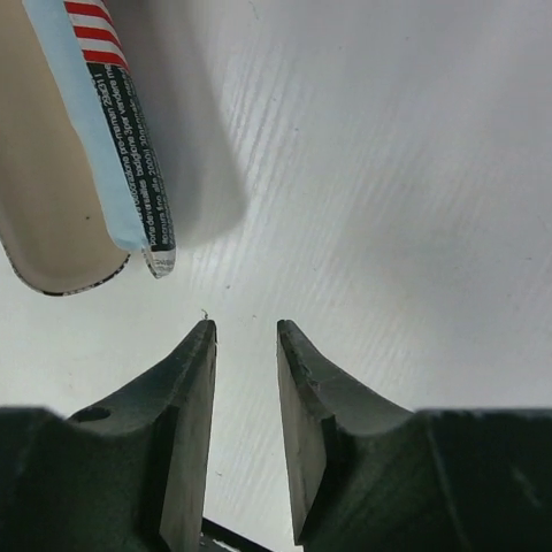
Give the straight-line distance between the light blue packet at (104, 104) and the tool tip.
3.9 inches from the fingertips.

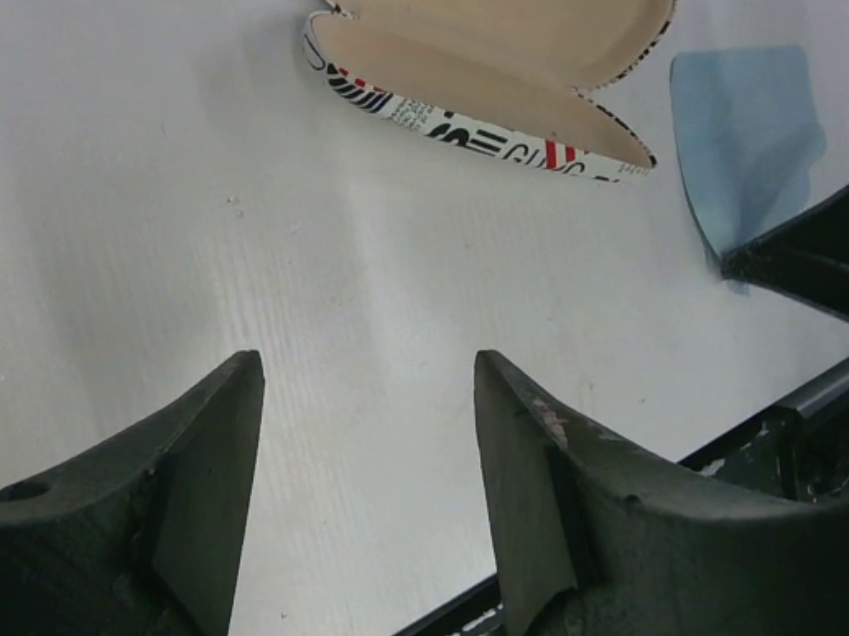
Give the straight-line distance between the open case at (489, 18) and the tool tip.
7.2 inches from the fingertips.

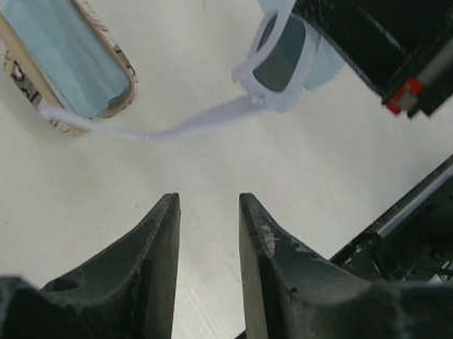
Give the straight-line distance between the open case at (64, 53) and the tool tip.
10.9 inches from the fingertips.

